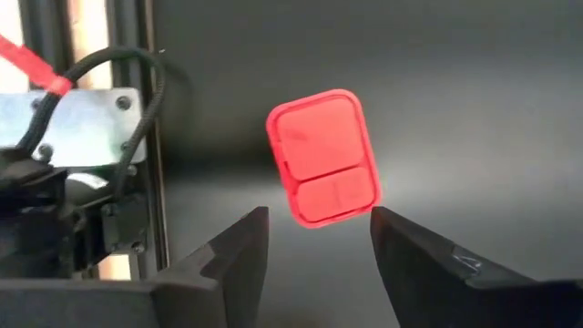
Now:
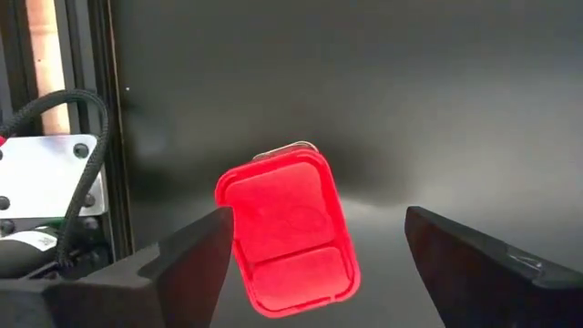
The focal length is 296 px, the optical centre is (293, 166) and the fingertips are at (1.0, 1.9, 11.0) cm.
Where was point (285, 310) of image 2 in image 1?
[321, 221]
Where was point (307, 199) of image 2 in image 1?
[343, 128]
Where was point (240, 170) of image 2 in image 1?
[290, 105]
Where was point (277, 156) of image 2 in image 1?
[320, 94]
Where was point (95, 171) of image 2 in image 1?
[150, 121]
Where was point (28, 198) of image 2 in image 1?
[72, 146]
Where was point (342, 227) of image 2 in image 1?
[368, 152]
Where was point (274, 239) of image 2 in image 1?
[316, 160]
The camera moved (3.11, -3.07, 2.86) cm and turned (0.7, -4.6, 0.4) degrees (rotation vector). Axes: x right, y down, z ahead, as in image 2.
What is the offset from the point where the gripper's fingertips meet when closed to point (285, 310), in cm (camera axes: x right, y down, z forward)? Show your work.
Match in image 1: (321, 221)
Lens distortion: small
With the camera's turn undone = (321, 221) rotated by (-0.7, 4.6, -0.4) degrees = (346, 225)
Disparity in y = 225 - 310 = -85 px
Pixels from centre = 225 - 166 = 59 px
Depth = (focal length · move down - pixels from centre · move ahead) / disparity = (296 · (-3.07) - 59 · 2.86) / (-85) = (-908.72 - 168.74) / (-85) = -1077.46 / (-85) = 12.7 cm
Right of the camera = (x - centre x) · depth / focal length = (285 - 293) · 12.7 / 296 = -0.3 cm
Down from the camera = (y - centre y) · depth / focal length = (310 - 166) · 12.7 / 296 = 6.2 cm
Offset = (right, down, depth) - fingertips = (-0.3, 6.2, 12.7) - (1.0, 1.9, 11.0) = (-1.3, 4.3, 1.7) cm
Between the fingers? no
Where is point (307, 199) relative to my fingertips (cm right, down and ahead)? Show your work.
Match in image 1: (343, 128)
Lens distortion: small
With the camera's turn undone = (343, 128) rotated by (-0.7, 4.6, -0.4) degrees = (367, 131)
Disparity in y = 131 - 199 = -68 px
Pixels from centre = 131 - 166 = -35 px
Depth = (focal length · move down - pixels from centre · move ahead) / disparity = (296 · (-3.07) - (-35) · 2.86) / (-68) = (-908.72 - (-100.1)) / (-68) = -808.62 / (-68) = 11.9 cm
Right of the camera = (x - centre x) · depth / focal length = (307 - 293) · 11.9 / 296 = 0.6 cm
Down from the camera = (y - centre y) · depth / focal length = (199 - 166) · 11.9 / 296 = 1.3 cm
Offset = (right, down, depth) - fingertips = (0.6, 1.3, 11.9) - (1.0, 1.9, 11.0) = (-0.4, -0.6, 0.9) cm
Between the fingers? maybe
